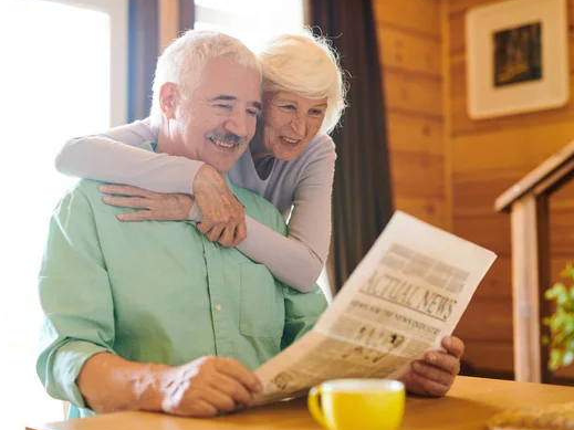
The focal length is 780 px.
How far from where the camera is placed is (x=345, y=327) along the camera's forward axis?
99cm

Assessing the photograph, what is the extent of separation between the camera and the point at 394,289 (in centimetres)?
99

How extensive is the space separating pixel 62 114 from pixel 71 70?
0.18 metres

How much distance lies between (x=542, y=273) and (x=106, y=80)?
178 centimetres

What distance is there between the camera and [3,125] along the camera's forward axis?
2.81 metres

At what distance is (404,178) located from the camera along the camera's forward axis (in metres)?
4.20

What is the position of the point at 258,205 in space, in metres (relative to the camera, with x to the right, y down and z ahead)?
(-0.06, -0.02, 1.59)

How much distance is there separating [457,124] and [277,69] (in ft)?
9.71

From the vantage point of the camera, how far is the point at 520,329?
2.55m

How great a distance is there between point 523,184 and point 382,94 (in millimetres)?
1466

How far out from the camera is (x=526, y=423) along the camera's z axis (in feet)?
2.95

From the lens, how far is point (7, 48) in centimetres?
282

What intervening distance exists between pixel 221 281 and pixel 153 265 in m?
0.13

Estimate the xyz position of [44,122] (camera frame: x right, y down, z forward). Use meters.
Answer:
(-0.91, -0.35, 2.92)

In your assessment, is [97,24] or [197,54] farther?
[97,24]

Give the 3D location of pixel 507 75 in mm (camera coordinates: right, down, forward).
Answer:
(1150, -728, 4078)

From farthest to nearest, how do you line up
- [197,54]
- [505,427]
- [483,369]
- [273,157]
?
[483,369] > [273,157] > [197,54] > [505,427]

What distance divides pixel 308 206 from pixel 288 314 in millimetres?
248

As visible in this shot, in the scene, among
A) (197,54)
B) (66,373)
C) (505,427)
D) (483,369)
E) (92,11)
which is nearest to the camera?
(505,427)

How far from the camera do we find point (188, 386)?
1.02 m

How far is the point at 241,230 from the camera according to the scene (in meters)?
1.41

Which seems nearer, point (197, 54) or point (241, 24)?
point (197, 54)

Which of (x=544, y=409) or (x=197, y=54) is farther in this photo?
(x=197, y=54)
